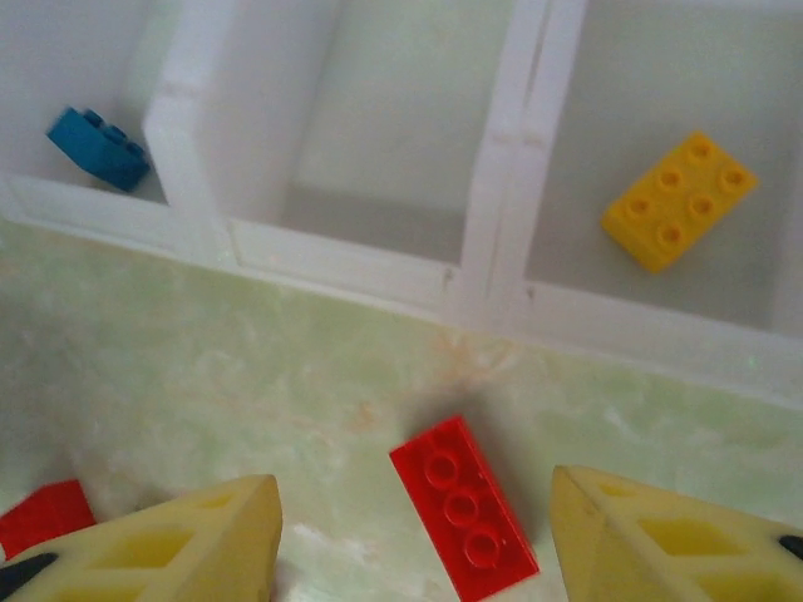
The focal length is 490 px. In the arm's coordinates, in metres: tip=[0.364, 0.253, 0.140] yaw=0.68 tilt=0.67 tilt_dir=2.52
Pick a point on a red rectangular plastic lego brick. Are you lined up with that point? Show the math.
Red rectangular plastic lego brick: pixel (478, 538)
Going straight down, the gripper lands at: (467, 446)
Offset right in the image ~ 0.002 m
Offset up in the image ~ -0.034 m
Image right, in the arm's axes = (cos(yaw), sin(yaw)) = (cos(0.68), sin(0.68)) = (0.778, 0.629)
Image up, in the arm's axes = (-sin(yaw), cos(yaw)) = (-0.629, 0.778)
Move = offset right * image right + offset up * image up = 0.002 * (0.778, 0.629) + (-0.034) * (-0.629, 0.778) = (0.023, -0.025) m
Target = tip + move = (0.364, 0.253) + (0.023, -0.025) = (0.387, 0.228) m
Distance to move = sqrt(0.023**2 + (-0.025)**2) = 0.034 m
Lined up (within 0.02 m)? 0.034 >= 0.02, so no
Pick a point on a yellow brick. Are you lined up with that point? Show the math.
Yellow brick: pixel (698, 182)
Going straight down, the gripper lands at: (467, 446)
Offset right in the image ~ 0.093 m
Offset up in the image ~ 0.098 m
Image right, in the arm's axes = (cos(yaw), sin(yaw)) = (cos(0.68), sin(0.68)) = (0.778, 0.629)
Image up, in the arm's axes = (-sin(yaw), cos(yaw)) = (-0.629, 0.778)
Move = offset right * image right + offset up * image up = 0.093 * (0.778, 0.629) + 0.098 * (-0.629, 0.778) = (0.011, 0.135) m
Target = tip + move = (0.364, 0.253) + (0.011, 0.135) = (0.375, 0.388) m
Distance to move = sqrt(0.011**2 + 0.135**2) = 0.135 m
Lined up (within 0.02 m)? 0.135 >= 0.02, so no
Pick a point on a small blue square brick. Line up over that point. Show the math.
Small blue square brick: pixel (98, 147)
Going straight down, the gripper lands at: (467, 446)
Offset right in the image ~ -0.169 m
Offset up in the image ~ 0.141 m
Image right, in the arm's axes = (cos(yaw), sin(yaw)) = (cos(0.68), sin(0.68)) = (0.778, 0.629)
Image up, in the arm's axes = (-sin(yaw), cos(yaw)) = (-0.629, 0.778)
Move = offset right * image right + offset up * image up = -0.169 * (0.778, 0.629) + 0.141 * (-0.629, 0.778) = (-0.220, 0.003) m
Target = tip + move = (0.364, 0.253) + (-0.220, 0.003) = (0.144, 0.256) m
Distance to move = sqrt((-0.220)**2 + 0.003**2) = 0.220 m
Lined up before the move (within 0.02 m)? 0.220 >= 0.02, so no
